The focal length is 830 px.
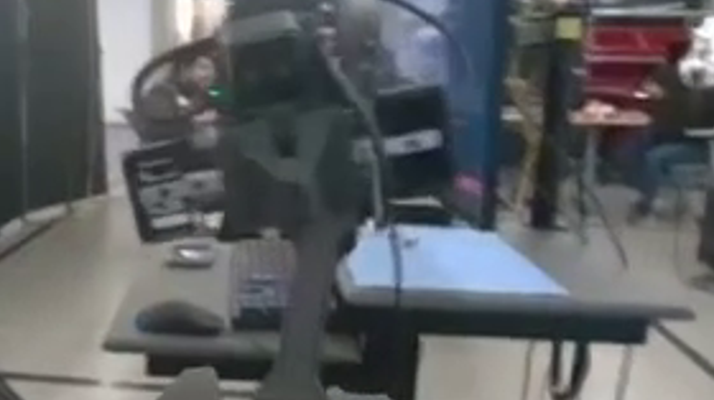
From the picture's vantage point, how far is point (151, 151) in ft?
1.577

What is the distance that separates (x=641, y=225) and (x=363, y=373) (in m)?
5.105

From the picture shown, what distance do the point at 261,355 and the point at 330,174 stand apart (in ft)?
2.287

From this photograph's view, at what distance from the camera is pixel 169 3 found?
5.061 meters

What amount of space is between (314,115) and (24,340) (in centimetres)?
336.3

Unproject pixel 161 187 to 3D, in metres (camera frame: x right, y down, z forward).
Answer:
(-0.116, -0.008, 0.483)

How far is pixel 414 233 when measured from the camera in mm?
1544

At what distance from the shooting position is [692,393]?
3.524 metres

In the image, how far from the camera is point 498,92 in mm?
1021

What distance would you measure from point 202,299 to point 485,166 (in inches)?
19.58

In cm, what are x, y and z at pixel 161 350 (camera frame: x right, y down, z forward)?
(-26.8, 20.6, 110.4)

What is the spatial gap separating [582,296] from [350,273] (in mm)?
314

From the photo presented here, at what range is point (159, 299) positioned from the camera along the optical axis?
1.252m

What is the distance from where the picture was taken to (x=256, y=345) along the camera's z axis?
3.703 feet

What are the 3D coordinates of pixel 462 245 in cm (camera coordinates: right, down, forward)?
(16.8, 7.9, 145.3)

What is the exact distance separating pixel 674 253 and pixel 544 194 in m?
4.361

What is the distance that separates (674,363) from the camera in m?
3.839

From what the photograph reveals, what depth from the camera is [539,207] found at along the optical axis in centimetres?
165.2
